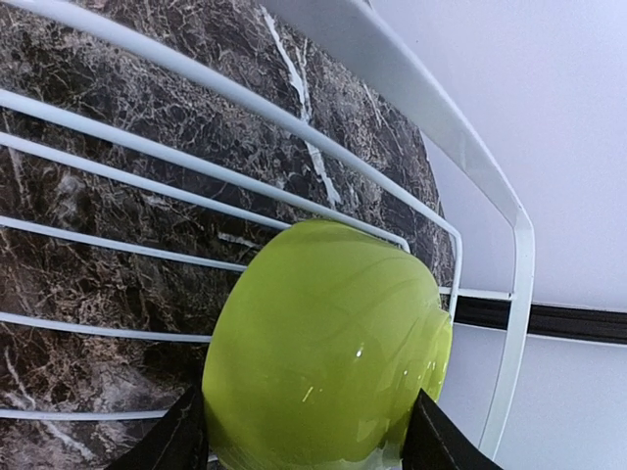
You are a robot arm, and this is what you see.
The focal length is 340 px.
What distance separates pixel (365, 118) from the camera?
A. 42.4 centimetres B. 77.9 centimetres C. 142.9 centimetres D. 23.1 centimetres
D

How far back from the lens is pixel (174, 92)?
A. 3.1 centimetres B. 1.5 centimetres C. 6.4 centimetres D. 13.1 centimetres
D

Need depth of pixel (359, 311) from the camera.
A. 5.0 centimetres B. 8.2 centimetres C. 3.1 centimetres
B

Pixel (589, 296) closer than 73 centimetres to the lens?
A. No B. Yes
B

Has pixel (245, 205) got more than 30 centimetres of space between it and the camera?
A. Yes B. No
B

